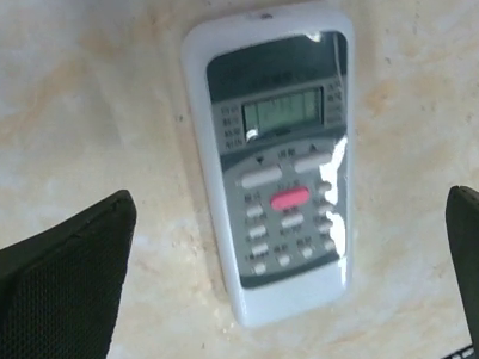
**Width across the white remote control, please. Reply in plain English.**
The white remote control measures 5.2 cm across.

